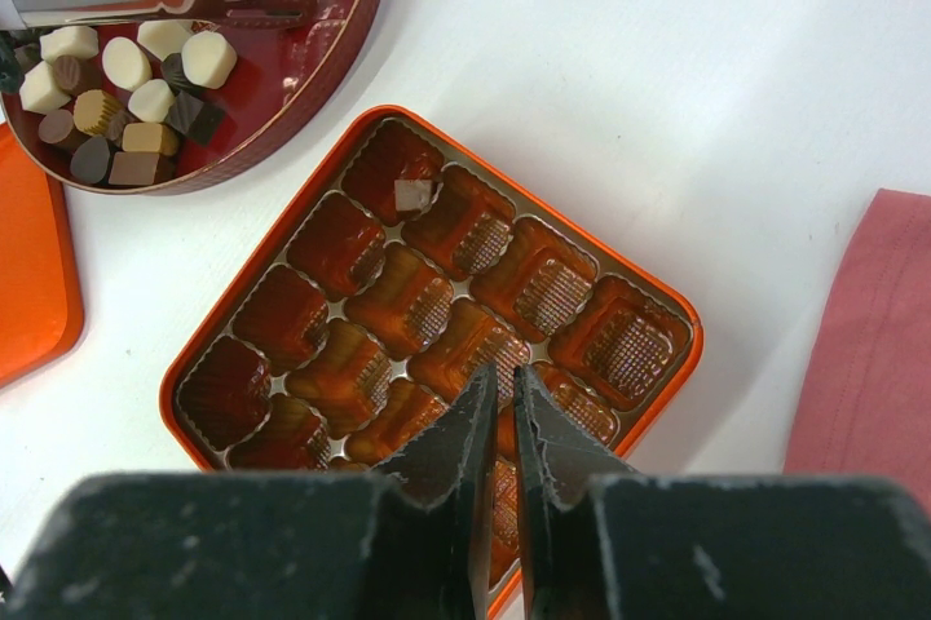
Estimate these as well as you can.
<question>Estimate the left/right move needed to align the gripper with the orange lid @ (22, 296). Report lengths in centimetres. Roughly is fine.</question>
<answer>32 centimetres left</answer>
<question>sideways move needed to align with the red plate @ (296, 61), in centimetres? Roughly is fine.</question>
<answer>13 centimetres left</answer>
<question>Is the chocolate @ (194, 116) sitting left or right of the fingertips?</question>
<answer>left</answer>
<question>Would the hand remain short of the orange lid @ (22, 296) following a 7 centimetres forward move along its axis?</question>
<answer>yes</answer>
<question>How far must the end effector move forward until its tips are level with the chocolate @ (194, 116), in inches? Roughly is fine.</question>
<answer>9 inches</answer>
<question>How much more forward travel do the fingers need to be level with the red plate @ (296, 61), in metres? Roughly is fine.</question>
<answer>0.25 metres</answer>
